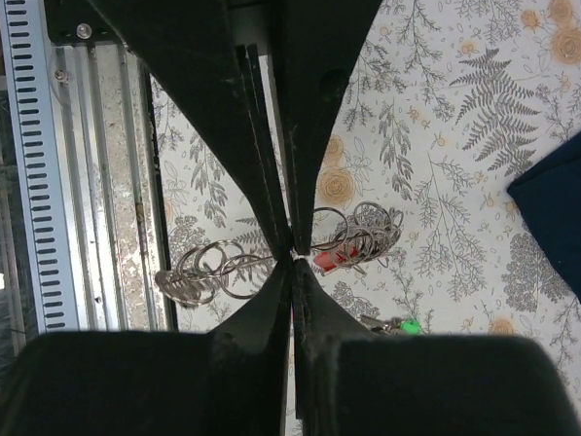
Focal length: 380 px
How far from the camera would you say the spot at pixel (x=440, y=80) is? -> around 41.2 centimetres
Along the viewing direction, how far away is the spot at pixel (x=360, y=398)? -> around 3.0 centimetres
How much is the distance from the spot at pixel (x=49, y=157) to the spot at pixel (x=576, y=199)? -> around 54.8 centimetres
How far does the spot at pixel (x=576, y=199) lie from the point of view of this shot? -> around 39.4 centimetres
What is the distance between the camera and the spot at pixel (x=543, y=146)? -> around 42.2 centimetres
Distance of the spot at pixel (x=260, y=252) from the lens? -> around 40.3 centimetres
